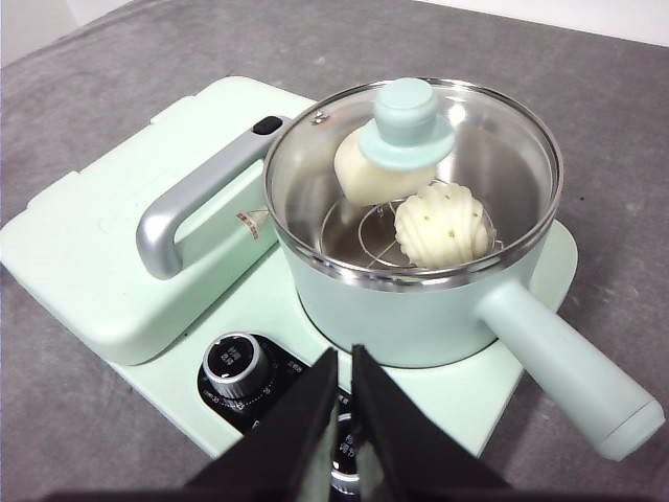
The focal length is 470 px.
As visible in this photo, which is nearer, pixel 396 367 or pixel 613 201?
pixel 396 367

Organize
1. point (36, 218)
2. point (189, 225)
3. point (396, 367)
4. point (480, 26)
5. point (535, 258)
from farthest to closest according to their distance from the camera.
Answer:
point (480, 26)
point (36, 218)
point (189, 225)
point (396, 367)
point (535, 258)

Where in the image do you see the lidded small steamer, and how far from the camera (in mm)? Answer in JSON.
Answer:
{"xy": [419, 275], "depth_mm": 209}

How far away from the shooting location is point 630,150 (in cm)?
45.2

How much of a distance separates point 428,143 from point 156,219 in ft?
0.528

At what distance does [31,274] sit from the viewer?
0.309 metres

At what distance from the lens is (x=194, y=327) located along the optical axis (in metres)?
0.306

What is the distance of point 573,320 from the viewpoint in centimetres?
34.3

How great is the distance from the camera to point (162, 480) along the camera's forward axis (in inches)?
11.86

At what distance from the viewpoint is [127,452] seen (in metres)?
0.315

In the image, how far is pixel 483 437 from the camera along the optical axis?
0.246 metres

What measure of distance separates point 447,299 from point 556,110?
0.376m

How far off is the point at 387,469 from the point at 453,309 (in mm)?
159

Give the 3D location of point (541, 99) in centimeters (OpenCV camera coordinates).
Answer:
(21.8, -16.4, 51.8)

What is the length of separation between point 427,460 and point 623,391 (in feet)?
0.504

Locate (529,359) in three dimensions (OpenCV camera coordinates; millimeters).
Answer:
(85, 50, 215)

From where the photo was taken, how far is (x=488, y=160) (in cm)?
28.4

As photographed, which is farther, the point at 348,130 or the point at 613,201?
the point at 613,201
